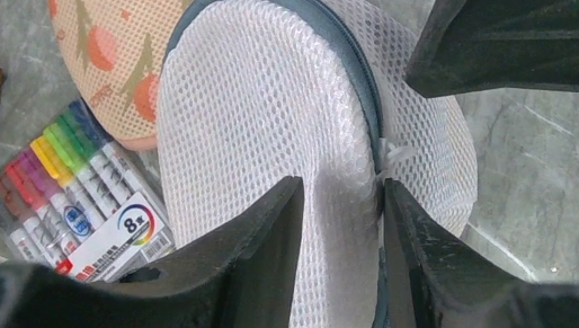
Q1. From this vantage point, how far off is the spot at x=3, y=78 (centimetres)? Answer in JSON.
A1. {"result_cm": 38.5}

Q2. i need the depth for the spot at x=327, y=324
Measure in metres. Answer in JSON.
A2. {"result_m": 0.167}

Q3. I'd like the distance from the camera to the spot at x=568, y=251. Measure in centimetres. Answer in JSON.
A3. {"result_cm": 25.7}

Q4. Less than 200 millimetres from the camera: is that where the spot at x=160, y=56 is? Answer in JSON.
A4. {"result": false}

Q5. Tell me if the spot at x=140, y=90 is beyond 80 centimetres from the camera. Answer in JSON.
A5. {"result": false}

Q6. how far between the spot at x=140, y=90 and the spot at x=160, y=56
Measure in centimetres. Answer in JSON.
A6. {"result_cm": 2.5}

